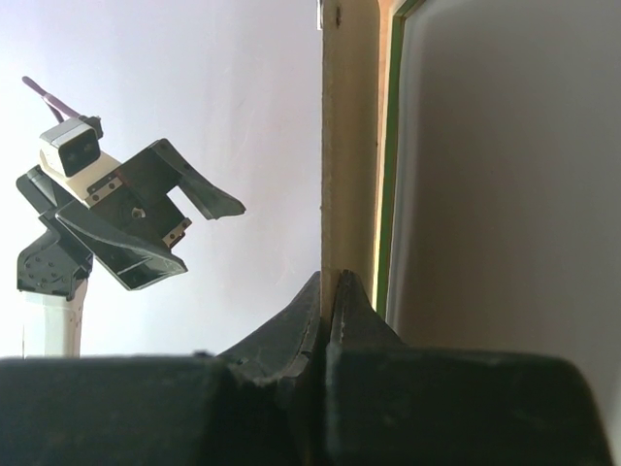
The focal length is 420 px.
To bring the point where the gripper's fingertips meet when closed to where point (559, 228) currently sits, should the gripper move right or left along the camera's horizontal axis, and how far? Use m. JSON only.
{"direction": "right", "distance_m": 0.099}

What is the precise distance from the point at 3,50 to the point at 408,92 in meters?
0.746

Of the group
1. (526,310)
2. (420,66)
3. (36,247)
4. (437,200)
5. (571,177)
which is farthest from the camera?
(36,247)

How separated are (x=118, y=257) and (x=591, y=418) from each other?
0.423 metres

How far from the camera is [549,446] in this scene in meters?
0.028

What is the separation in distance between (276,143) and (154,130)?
0.746ft

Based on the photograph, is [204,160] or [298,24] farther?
[204,160]

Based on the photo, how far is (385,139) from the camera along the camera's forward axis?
390 millimetres

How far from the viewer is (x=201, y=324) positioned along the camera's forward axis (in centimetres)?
95.2

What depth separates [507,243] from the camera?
208 mm

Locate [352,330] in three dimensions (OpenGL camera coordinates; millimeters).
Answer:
(9, -21, -90)

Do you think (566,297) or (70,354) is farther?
(70,354)

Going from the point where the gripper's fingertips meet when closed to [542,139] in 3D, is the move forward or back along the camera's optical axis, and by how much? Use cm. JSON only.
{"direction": "forward", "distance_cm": 3.1}

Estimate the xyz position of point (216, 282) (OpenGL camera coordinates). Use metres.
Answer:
(-0.200, -0.108, -0.923)

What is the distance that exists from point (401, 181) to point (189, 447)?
14.42 inches

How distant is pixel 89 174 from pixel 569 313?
1.399 feet

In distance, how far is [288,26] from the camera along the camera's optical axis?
30.28 inches

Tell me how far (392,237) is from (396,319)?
7.8 centimetres

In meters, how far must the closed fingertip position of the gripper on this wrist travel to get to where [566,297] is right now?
0.100

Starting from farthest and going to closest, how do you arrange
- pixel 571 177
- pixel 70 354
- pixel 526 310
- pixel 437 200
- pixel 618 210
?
pixel 70 354
pixel 437 200
pixel 526 310
pixel 571 177
pixel 618 210

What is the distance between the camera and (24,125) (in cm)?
79.0

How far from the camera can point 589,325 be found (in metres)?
0.150

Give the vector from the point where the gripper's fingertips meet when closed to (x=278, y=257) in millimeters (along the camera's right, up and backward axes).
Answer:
(-73, -37, -767)

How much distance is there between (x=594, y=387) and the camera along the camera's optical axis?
146 millimetres

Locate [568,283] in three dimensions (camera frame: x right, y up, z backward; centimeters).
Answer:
(10.6, -2.1, -16.2)

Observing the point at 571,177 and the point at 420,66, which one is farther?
the point at 420,66

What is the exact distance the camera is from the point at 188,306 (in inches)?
36.75
